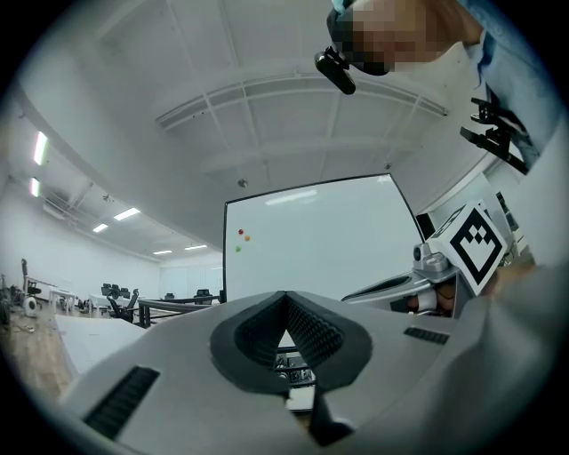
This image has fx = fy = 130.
Query: Estimate the distance between the camera and point x=201, y=158. (Unit: m)
Result: 2.23
Query: Give me the range from the camera to point x=359, y=171. (Unit: m)
Result: 3.28
Query: Which is nearer to us in this shot, point x=372, y=302 or point x=277, y=267?
Result: point x=372, y=302
Query: Tell me the distance from the camera to point x=286, y=140. (Unit: m)
Result: 2.38
Query: Are the camera and point x=203, y=270 less than 10 meters apart?
Result: Yes.
Query: What's the z-distance of point x=375, y=196 from the camera (m)?
Result: 0.73
Query: Point x=277, y=267 is how far from point x=203, y=270 (m)?
Result: 5.62
